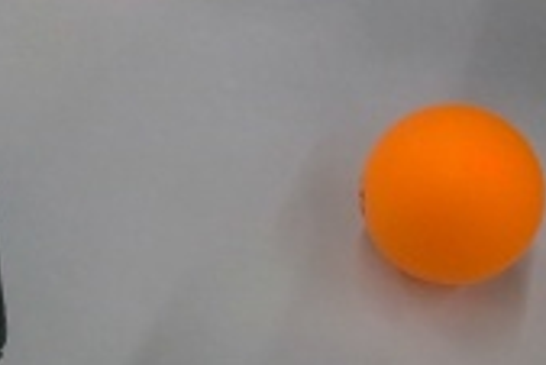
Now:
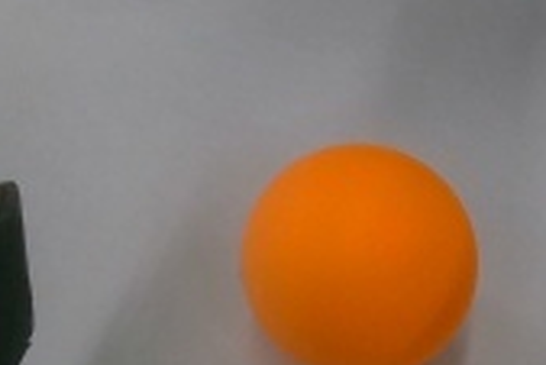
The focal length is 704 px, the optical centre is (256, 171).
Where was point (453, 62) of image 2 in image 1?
[519, 80]
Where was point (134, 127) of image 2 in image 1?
[260, 103]
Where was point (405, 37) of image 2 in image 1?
[479, 57]
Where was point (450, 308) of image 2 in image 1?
[521, 228]
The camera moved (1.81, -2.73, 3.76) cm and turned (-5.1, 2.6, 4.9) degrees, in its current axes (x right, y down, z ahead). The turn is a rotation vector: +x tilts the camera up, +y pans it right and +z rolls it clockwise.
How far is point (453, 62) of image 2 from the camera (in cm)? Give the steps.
In image 1: (519, 80)
Lens distortion: small
With the camera's turn undone = (519, 80) rotated by (5.1, -2.6, -4.9) degrees = (476, -4)
Shift in y = -4 - 62 = -66 px
Pixels from centre = -4 - 171 = -175 px
Depth = (focal length * move down - pixels from centre * move ahead) / shift = (704 * (-2.73) - (-175) * 3.76) / (-66) = (-1921.92 - (-658)) / (-66) = -1263.92 / (-66) = 19.2 cm
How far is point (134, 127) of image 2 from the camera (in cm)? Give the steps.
In image 1: (260, 103)
Lens distortion: small
With the camera's turn undone = (260, 103) rotated by (5.1, -2.6, -4.9) degrees = (219, 40)
Shift in y = 40 - 127 = -87 px
Pixels from centre = 40 - 171 = -131 px
Depth = (focal length * move down - pixels from centre * move ahead) / shift = (704 * (-2.73) - (-131) * 3.76) / (-87) = (-1921.92 - (-492.56)) / (-87) = -1429.36 / (-87) = 16.4 cm
